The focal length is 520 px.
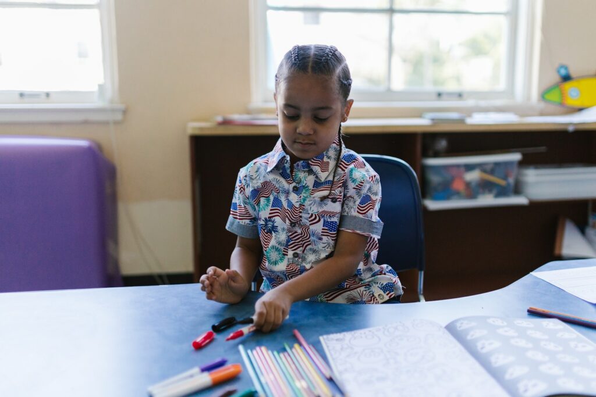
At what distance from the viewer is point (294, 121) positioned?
0.97 metres

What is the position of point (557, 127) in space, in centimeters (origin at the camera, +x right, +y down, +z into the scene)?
(113, -31, 225)

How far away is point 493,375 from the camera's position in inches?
23.8

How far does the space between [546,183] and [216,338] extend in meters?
2.09

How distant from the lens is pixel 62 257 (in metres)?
2.01

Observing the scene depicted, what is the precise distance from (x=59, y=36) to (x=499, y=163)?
6.81ft

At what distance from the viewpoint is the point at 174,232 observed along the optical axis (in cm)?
245

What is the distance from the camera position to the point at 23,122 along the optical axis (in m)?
2.25

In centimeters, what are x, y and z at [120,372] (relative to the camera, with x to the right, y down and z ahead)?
(-21, 21, 62)

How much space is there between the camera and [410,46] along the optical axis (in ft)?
8.64

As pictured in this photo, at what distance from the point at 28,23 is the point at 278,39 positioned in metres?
1.13

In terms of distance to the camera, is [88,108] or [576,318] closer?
[576,318]

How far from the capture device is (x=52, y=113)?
2.25 m

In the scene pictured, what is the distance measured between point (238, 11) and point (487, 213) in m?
1.57

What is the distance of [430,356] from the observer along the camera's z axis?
25.2 inches

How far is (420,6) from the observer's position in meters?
2.60

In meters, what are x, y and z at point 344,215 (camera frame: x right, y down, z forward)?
(0.09, 0.03, 1.03)

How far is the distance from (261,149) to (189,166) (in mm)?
339

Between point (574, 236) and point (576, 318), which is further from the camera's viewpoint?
point (574, 236)

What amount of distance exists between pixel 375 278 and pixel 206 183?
4.69ft

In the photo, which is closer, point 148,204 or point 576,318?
point 576,318
